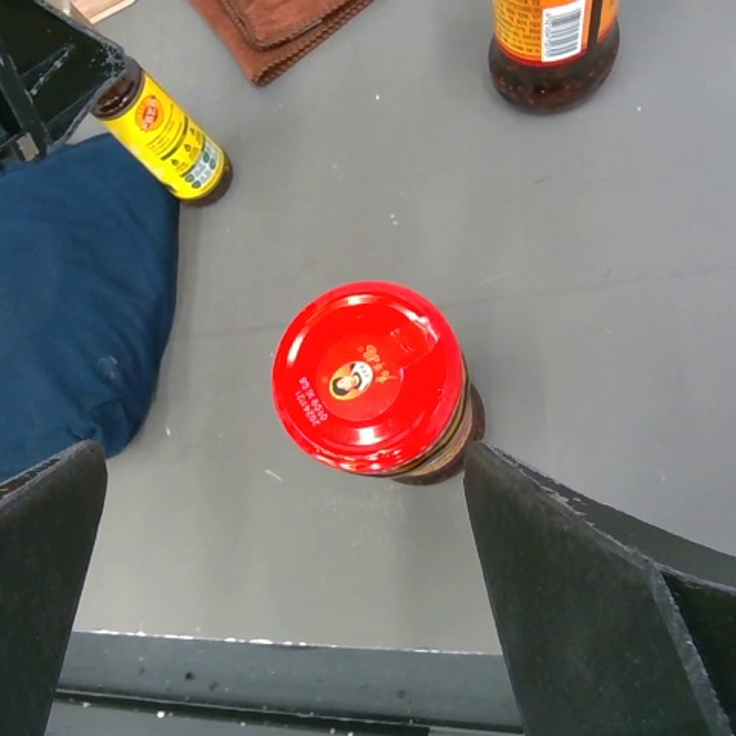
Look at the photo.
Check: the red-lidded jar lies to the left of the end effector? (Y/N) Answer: N
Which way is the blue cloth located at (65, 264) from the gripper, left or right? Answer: left
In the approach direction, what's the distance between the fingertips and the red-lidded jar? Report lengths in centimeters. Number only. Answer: 4.1
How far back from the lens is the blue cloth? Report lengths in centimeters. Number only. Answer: 38.8
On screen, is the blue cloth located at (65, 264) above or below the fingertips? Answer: above
